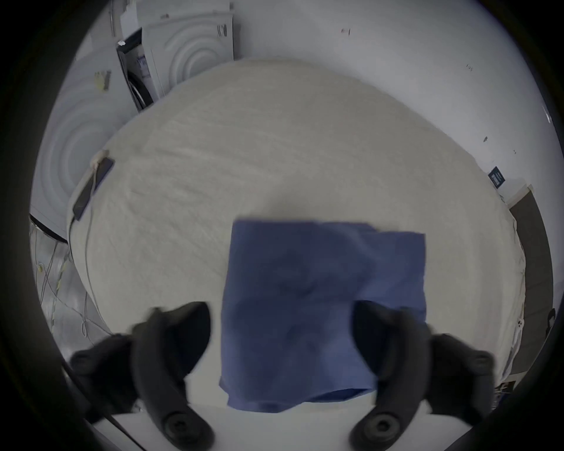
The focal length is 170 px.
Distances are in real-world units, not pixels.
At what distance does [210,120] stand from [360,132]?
0.323 metres

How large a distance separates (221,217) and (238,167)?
8.5cm

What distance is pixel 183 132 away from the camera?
26.7cm

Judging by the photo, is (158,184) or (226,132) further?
(226,132)

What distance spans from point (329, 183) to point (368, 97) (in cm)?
50.0

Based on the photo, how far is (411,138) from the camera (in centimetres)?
33.8

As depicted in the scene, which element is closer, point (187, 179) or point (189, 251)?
point (189, 251)

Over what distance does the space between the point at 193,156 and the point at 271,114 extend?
0.181 m

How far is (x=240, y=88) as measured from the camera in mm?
355

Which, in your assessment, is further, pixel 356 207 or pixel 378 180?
pixel 378 180

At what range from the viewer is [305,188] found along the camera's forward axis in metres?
0.227

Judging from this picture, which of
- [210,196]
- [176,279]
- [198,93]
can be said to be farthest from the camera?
[198,93]

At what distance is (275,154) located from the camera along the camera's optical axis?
248mm

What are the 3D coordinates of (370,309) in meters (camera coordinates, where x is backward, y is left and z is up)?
(-0.080, -0.051, -0.048)

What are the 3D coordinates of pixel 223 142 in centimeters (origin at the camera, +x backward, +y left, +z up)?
(-25.5, 10.3, 14.5)

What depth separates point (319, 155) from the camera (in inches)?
10.06

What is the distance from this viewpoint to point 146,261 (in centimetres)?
17.1

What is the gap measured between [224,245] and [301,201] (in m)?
0.114

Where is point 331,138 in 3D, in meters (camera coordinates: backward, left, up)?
(-0.278, -0.091, 0.165)

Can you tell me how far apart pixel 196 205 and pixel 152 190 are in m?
0.097

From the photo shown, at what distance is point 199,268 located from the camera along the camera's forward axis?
6.91 inches

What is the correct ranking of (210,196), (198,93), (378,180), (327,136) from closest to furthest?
(210,196)
(378,180)
(327,136)
(198,93)

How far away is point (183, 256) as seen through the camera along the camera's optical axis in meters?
0.179
